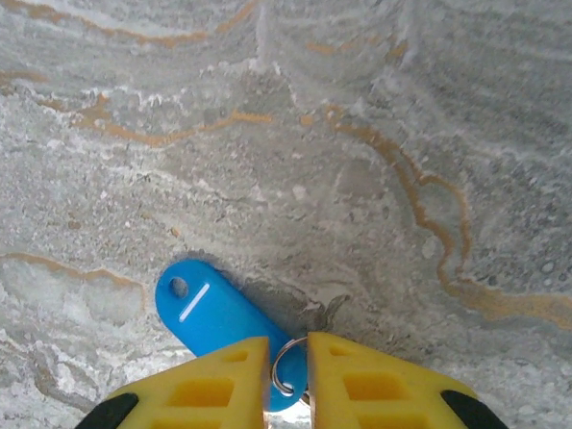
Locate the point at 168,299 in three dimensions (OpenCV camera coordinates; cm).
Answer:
(-3.2, 2.3, 10.4)

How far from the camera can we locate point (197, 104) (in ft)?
0.302

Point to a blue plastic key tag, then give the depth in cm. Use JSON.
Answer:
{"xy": [217, 319], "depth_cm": 10.0}

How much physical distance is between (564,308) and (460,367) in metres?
0.027

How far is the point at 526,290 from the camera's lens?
0.083 meters

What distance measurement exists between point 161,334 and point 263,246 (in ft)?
0.145

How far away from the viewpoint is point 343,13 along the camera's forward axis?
7.9 cm

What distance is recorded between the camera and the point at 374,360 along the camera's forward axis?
0.246 feet

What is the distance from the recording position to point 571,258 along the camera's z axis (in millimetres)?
80

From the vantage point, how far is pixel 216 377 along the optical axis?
72mm

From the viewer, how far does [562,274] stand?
3.18 inches

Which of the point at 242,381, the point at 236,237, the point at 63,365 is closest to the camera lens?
the point at 242,381

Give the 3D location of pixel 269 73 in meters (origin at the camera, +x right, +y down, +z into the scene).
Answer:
(-0.004, -0.033, 0.086)

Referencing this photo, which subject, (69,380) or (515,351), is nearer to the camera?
(515,351)

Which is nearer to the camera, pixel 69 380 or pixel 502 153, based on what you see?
pixel 502 153

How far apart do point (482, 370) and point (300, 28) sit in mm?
91

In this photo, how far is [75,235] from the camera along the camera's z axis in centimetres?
11.1

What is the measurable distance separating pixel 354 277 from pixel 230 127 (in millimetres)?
48
